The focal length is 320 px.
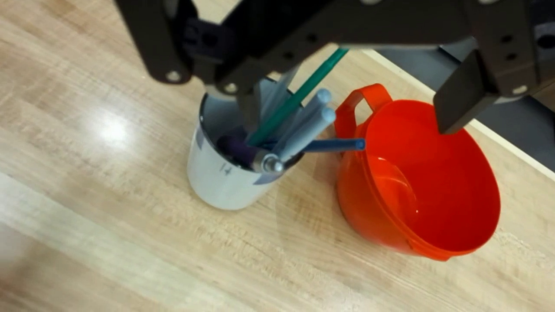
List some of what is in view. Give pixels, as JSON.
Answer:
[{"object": "orange-red bowl", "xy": [362, 208]}, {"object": "white mug", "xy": [223, 181]}]

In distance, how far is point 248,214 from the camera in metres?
0.29

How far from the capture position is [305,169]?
337 mm
